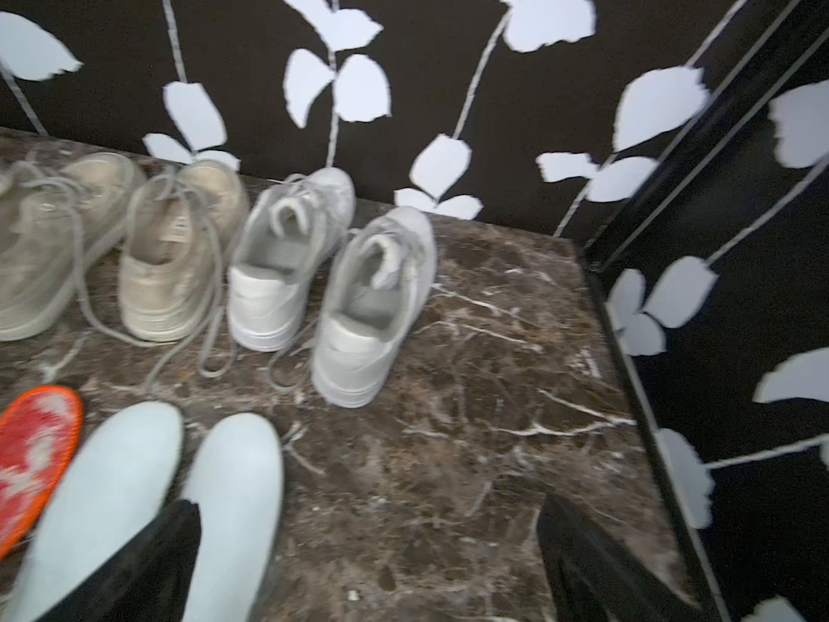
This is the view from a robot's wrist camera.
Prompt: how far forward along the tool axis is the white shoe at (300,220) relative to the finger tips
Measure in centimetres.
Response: ~29.2 cm.

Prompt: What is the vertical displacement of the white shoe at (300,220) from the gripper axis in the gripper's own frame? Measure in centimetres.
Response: Up 0.6 cm.

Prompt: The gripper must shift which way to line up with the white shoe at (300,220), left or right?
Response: Left.

